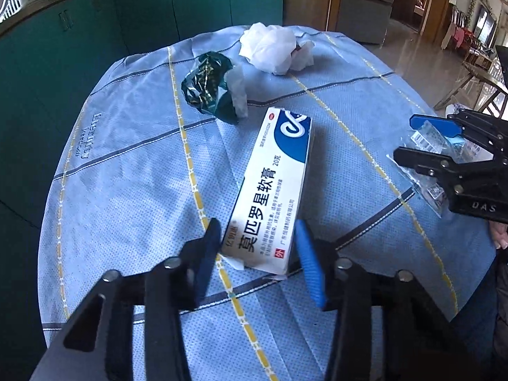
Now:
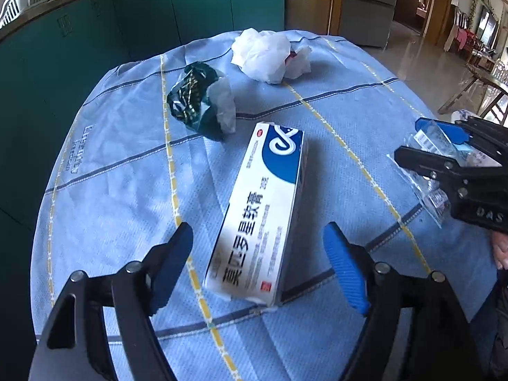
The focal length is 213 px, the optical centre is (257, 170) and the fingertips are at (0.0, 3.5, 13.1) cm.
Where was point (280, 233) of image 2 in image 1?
[292, 205]
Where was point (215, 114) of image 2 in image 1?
[231, 99]
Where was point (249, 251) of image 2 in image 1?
[264, 220]
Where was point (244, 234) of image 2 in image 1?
[259, 205]
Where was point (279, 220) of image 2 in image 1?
[291, 194]
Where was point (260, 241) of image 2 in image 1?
[274, 212]
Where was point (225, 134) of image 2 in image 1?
[239, 118]
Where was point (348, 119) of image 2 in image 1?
[350, 107]
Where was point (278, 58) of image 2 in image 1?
[284, 51]
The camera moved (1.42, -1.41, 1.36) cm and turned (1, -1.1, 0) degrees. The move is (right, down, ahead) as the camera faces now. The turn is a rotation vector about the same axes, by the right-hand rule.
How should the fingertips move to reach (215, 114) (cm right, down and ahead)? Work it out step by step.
Same point in image 1: (231, 99)
Lens distortion: small
With the camera's turn undone = (231, 99) rotated by (-1, 1.1, 0) degrees = (235, 103)
Parallax in x = 235 - 215 = 20 px
Pixels from centre = 235 - 257 = -22 px
Depth = (focal length * move right - pixels from centre * move ahead) / parallax = (213 * 1.42 - (-22) * 1.36) / 20 = (302.46 - (-29.92)) / 20 = 332.38 / 20 = 16.6 cm
Right of the camera ≈ -3.4 cm
Down from the camera ≈ -4.5 cm
Offset = (right, down, depth) - fingertips = (-3.4, -4.5, 16.6) - (0.0, 3.5, 13.1) = (-3.4, -8.0, 3.5) cm
Would closing now pinch that exact spot? no
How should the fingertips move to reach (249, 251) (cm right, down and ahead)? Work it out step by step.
Same point in image 1: (264, 220)
Lens distortion: too large to triangulate
Estimated depth ≈ 11.2 cm
Right of the camera ≈ -0.4 cm
Down from the camera ≈ 4.5 cm
Offset = (right, down, depth) - fingertips = (-0.4, 4.5, 11.2) - (0.0, 3.5, 13.1) = (-0.4, 1.0, -1.9) cm
Would closing now pinch that exact spot? yes
